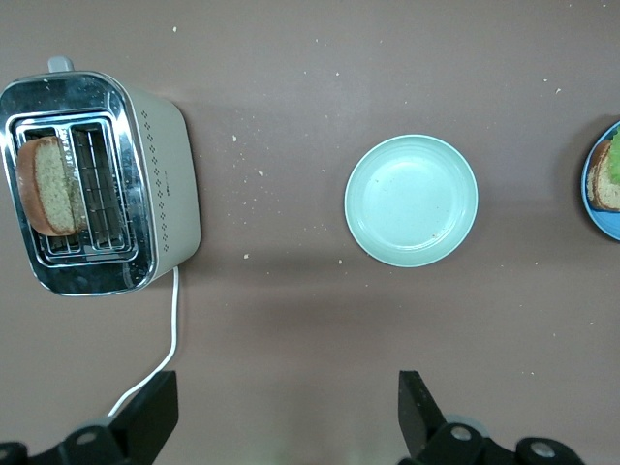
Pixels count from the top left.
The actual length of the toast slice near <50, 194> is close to 10.0 cm.
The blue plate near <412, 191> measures 19.8 cm across.
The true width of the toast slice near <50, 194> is 5.9 cm.
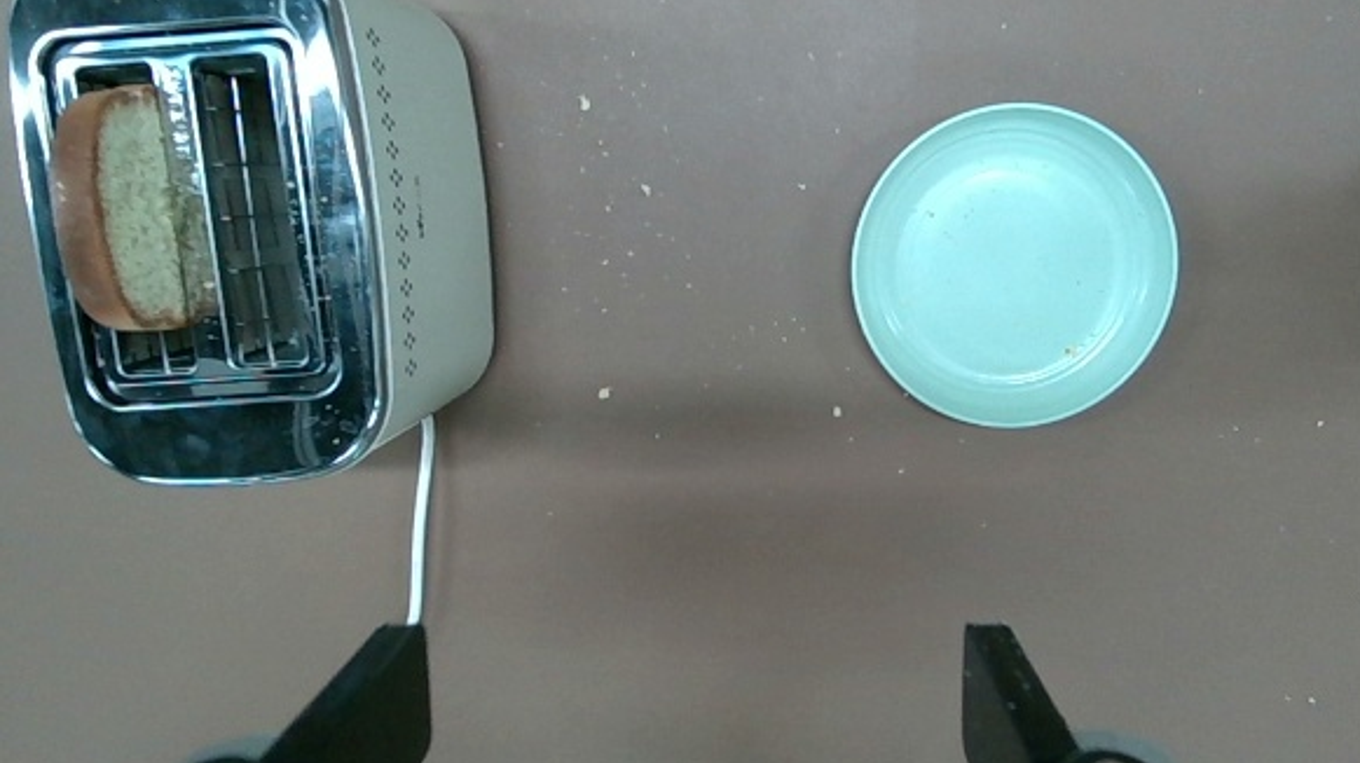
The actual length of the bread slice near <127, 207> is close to 9.8 cm.
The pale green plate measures 19.8 cm across.
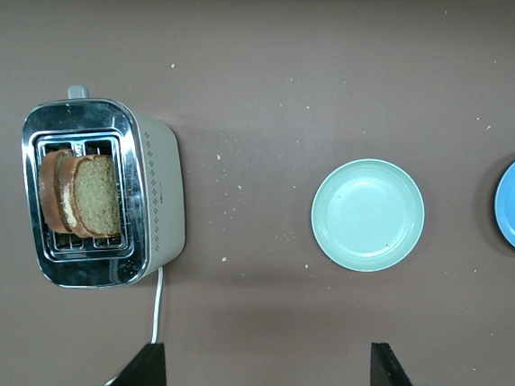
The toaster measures 21.9 cm across.
